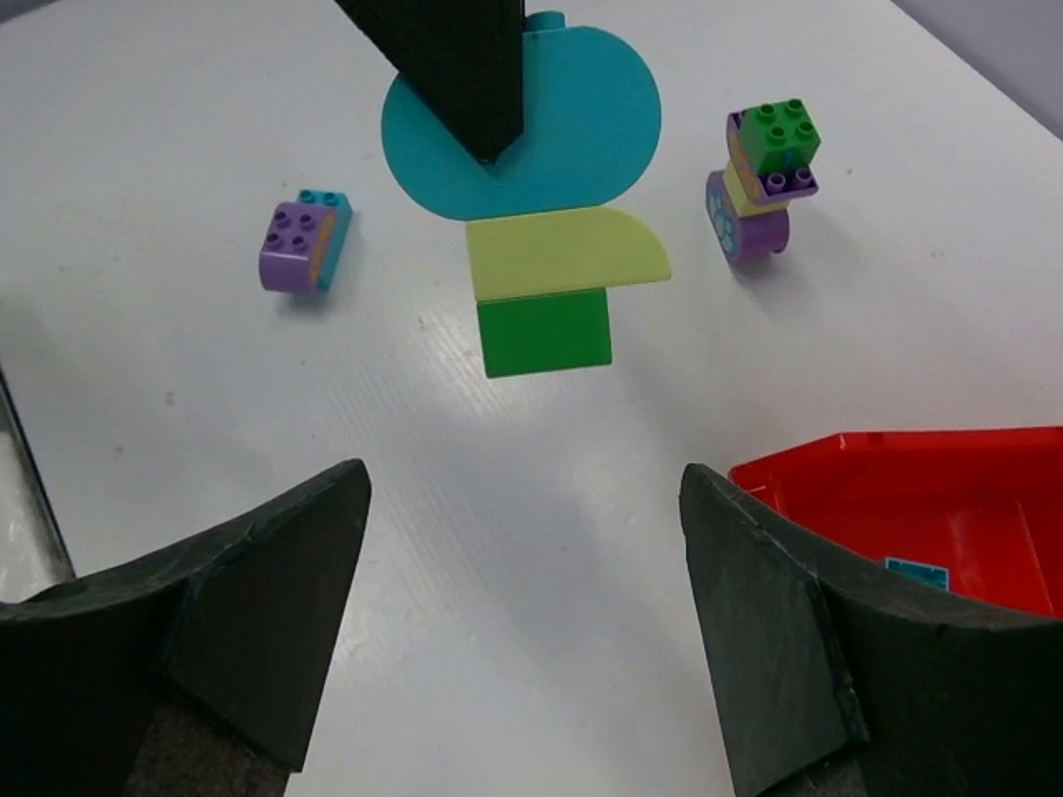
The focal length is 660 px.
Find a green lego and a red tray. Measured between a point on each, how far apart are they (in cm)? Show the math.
Green lego: pixel (781, 140), depth ~ 34.1 cm
Red tray: pixel (965, 502), depth ~ 36.3 cm
Difference across the image ~ 22.4 cm
Depth difference = 36.3 - 34.1 = 2.2 cm
Distance = sqrt(difference across the image**2 + depth difference**2) = sqrt(22.4**2 + 2.2**2) = 22.5 cm
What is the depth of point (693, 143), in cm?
46.2
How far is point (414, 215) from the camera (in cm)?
44.5
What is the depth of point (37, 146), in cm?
47.6
